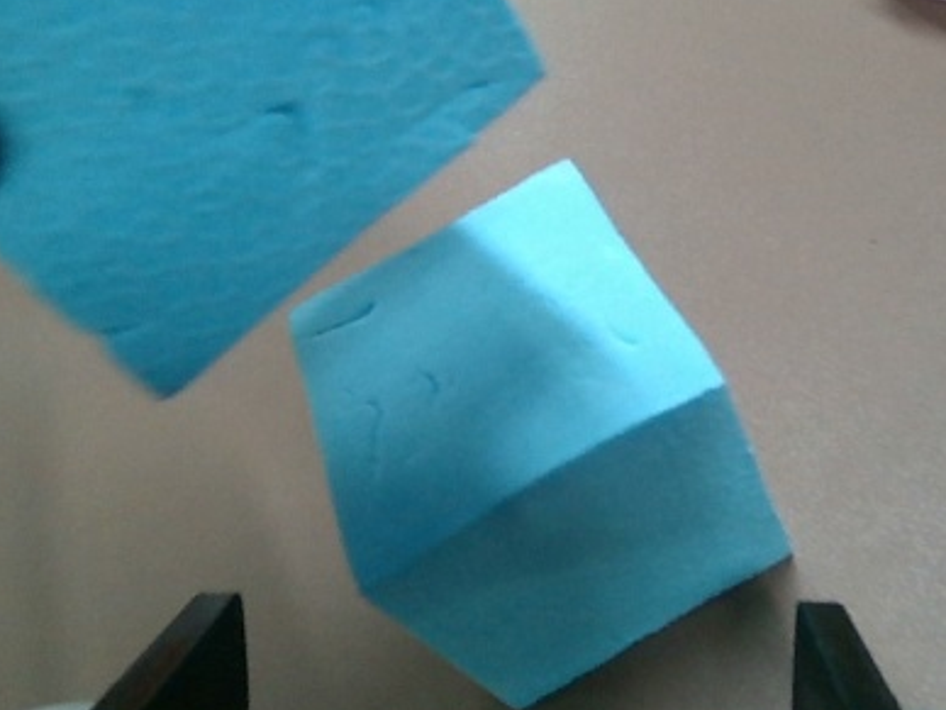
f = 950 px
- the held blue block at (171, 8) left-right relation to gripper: Left
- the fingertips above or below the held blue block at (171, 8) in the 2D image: Below
